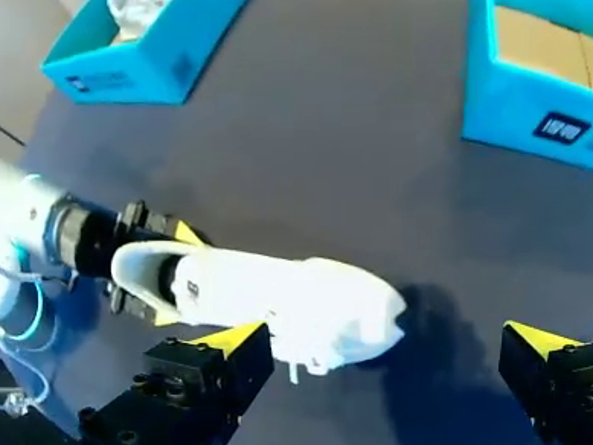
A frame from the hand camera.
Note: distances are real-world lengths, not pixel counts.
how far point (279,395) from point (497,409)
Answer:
9.6 inches
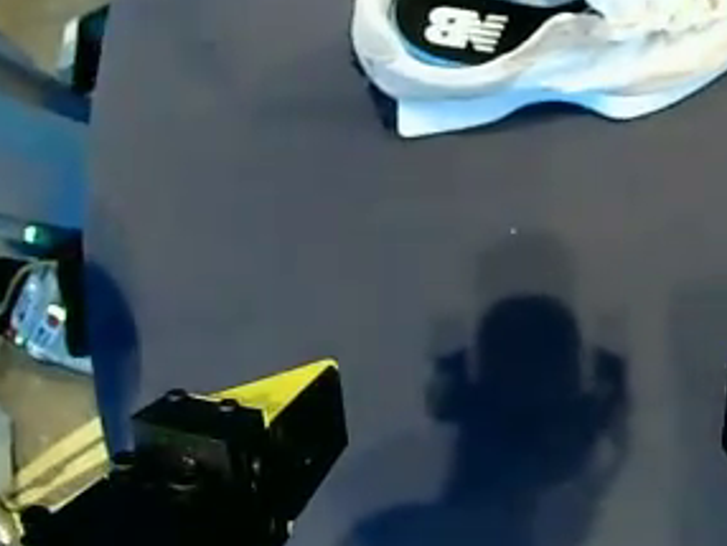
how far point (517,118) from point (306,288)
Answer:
7.8 inches
